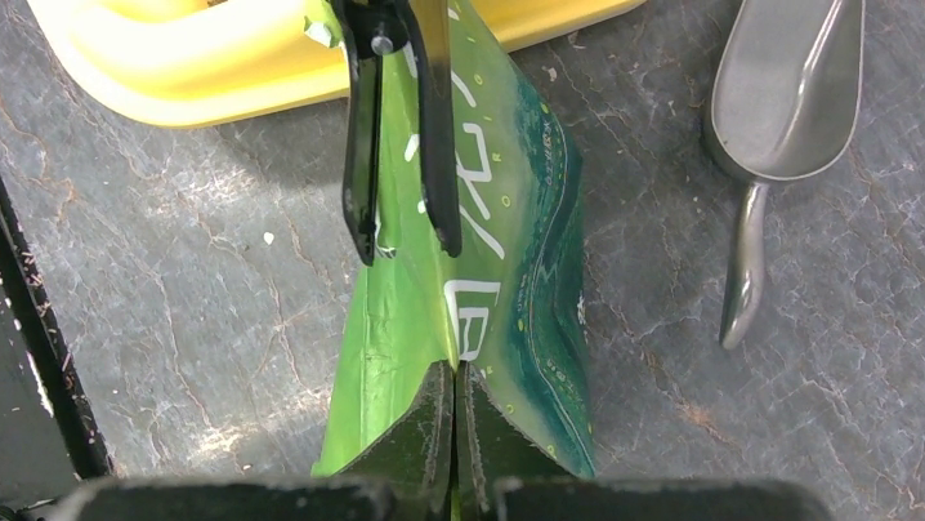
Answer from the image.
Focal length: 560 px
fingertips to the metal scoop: 30.9 centimeters
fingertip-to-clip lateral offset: 1.1 centimeters left
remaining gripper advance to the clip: 2.9 centimeters
